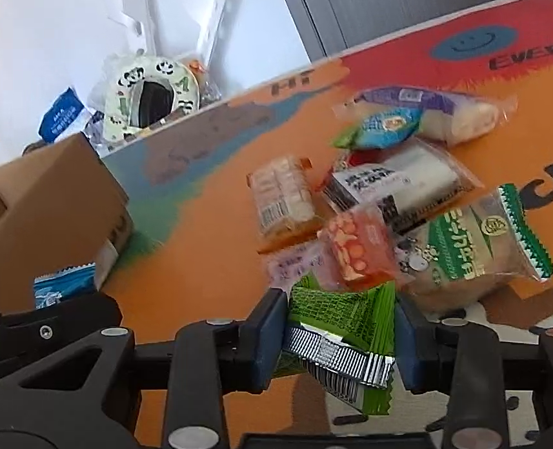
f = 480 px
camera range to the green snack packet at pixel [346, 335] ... 13 centimeters.
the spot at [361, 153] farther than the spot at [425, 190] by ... 6 centimeters.
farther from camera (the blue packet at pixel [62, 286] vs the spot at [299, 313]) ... The blue packet at pixel [62, 286].
